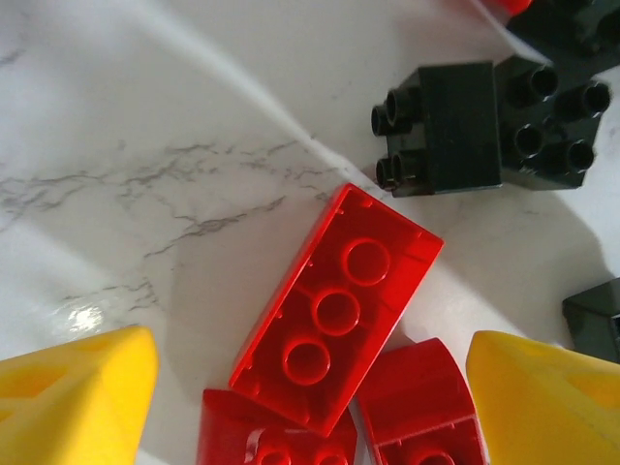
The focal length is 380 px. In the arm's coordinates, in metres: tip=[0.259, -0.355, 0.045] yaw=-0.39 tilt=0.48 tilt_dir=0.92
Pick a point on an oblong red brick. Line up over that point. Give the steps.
Oblong red brick: at (335, 310)
Where the gripper would land: (308, 336)
Error right in the picture ≈ 0.008 m
Error up in the picture ≈ 0.008 m
Picture right, in the arm's axes = (cos(yaw), sin(yaw)) = (cos(-0.39), sin(-0.39)) = (0.925, -0.380)
Picture up, in the arm's axes = (-sin(yaw), cos(yaw)) = (0.380, 0.925)
Move = error right × picture right + error up × picture up = 0.008 × (0.925, -0.380) + 0.008 × (0.380, 0.925) = (0.010, 0.004) m
Goal = tip + move = (0.259, -0.355) + (0.010, 0.004) = (0.269, -0.351) m
Distance to move = √(0.010² + 0.004²) = 0.011 m
Lined up to begin with (within 0.02 m)? 0.011 < 0.02, so yes
